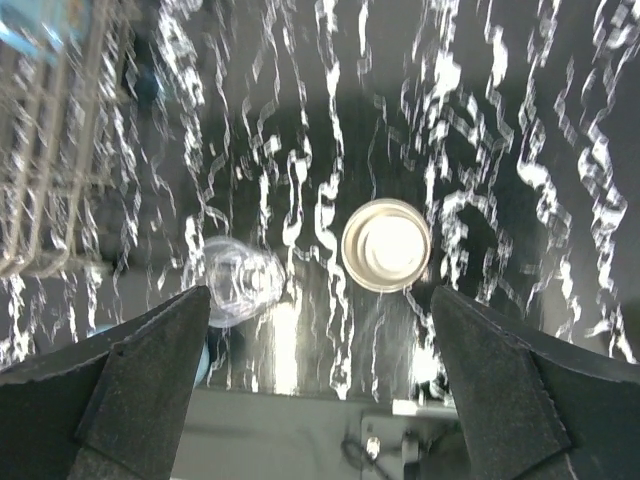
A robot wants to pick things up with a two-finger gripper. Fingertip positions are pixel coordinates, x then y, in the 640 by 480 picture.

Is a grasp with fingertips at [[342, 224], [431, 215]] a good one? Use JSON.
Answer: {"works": true}

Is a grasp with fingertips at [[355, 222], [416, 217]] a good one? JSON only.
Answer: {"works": false, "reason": "too_narrow"}

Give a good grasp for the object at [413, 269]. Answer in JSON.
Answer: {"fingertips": [[341, 238], [435, 230]]}

